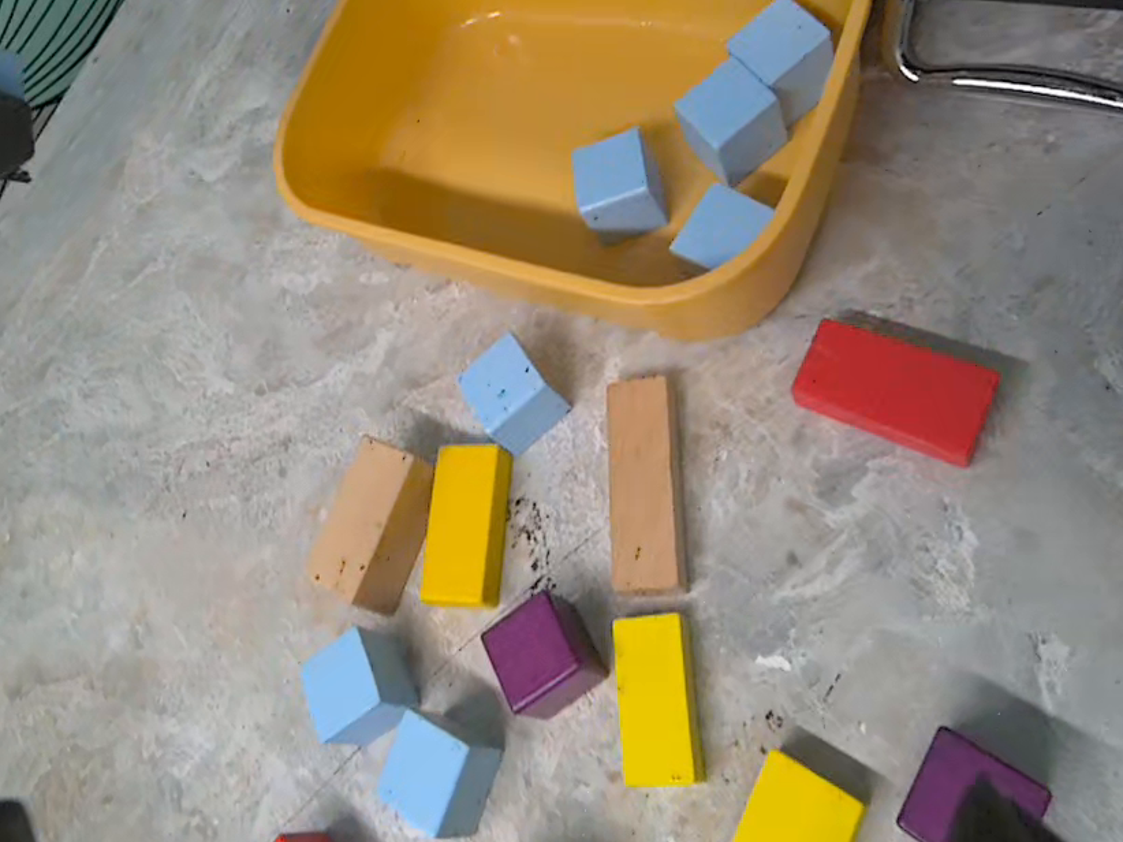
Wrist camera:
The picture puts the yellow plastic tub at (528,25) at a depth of 466 millimetres.
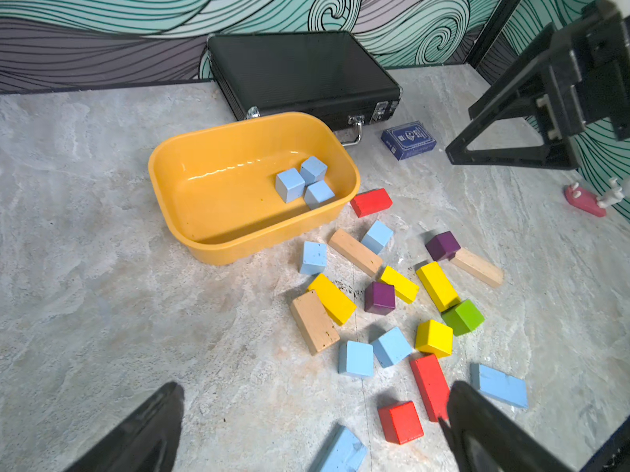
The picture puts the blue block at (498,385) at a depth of 314 millimetres.
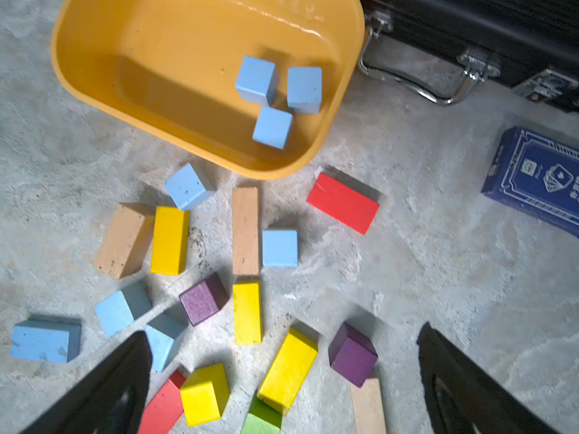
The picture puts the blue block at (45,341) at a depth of 276 millimetres.
